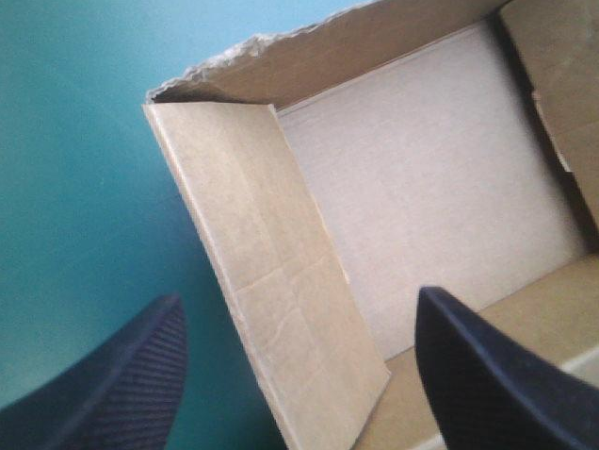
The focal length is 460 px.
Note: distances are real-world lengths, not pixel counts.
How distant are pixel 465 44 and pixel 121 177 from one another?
0.818 feet

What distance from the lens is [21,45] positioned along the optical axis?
0.967 ft

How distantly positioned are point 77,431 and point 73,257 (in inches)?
10.50

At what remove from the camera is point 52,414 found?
0.070m

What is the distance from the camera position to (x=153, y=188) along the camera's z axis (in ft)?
1.018

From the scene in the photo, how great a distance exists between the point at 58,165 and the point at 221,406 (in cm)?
19.1

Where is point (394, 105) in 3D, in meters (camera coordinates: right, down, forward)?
(0.064, -0.081, 0.312)

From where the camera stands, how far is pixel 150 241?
31.1 cm

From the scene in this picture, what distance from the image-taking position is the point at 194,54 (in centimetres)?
30.6

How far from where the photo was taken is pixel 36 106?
29.9 cm

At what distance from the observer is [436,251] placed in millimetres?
318

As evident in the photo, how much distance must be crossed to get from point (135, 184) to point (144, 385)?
237mm

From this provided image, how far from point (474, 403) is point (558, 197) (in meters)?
0.285

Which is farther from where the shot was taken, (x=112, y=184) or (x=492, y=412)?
(x=112, y=184)

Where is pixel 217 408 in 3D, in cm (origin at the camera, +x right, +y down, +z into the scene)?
(-5.5, 12.2, 31.7)

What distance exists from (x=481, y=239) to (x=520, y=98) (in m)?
0.101

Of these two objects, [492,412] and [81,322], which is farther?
[81,322]

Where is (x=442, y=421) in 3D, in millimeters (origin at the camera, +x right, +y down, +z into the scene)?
(31, 43, 106)

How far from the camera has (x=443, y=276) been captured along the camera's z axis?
318 mm

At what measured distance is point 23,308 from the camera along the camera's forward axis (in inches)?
11.93
